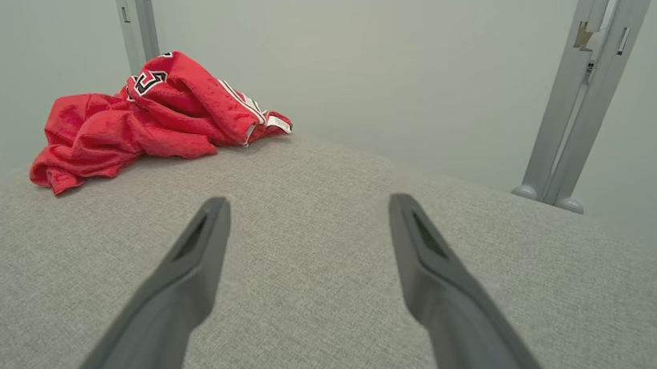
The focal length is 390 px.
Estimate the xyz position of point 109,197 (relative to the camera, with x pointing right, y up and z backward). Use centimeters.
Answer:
(-21.2, -1.3, -36.7)

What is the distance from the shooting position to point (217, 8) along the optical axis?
2.945ft

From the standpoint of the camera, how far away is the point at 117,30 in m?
0.93

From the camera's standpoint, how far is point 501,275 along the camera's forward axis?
0.963 feet

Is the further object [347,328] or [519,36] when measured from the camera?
[519,36]

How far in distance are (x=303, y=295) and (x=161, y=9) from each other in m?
1.01

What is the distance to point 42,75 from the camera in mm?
805

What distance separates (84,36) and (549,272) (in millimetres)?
1009

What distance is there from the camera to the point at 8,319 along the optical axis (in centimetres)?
24.7

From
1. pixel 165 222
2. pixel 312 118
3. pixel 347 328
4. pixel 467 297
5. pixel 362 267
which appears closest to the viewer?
pixel 467 297

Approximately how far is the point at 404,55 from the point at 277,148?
354mm

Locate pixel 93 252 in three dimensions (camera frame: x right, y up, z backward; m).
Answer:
(-0.186, -0.055, -0.300)

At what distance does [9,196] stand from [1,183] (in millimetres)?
45

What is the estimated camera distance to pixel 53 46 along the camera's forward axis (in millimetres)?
811

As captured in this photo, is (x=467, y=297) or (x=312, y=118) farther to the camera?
(x=312, y=118)

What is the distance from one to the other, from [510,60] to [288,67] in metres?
0.44

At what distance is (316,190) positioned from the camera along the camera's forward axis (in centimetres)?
38.5

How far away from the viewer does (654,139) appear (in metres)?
0.57

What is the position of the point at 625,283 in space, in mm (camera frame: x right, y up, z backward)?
(213, -71, -298)

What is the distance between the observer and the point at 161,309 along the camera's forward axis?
0.07m

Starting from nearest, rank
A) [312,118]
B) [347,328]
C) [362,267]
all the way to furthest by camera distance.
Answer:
[347,328] → [362,267] → [312,118]

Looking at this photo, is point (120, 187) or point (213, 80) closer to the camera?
point (120, 187)

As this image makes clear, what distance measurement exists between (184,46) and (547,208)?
3.085 ft
